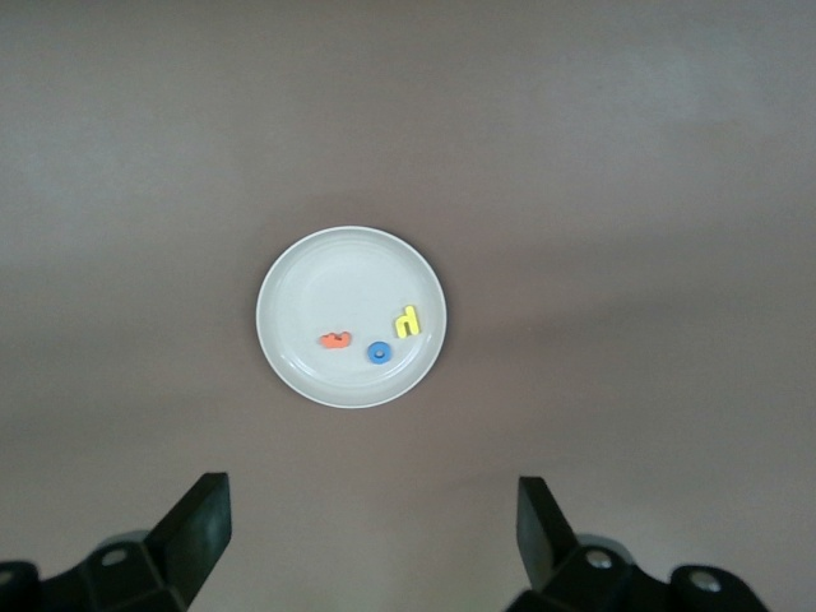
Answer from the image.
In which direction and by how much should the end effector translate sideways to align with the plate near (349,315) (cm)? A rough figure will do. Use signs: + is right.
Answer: -5
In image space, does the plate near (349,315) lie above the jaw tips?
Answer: yes
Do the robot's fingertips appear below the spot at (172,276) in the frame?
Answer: yes
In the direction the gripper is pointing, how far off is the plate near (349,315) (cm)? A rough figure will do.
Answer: 38
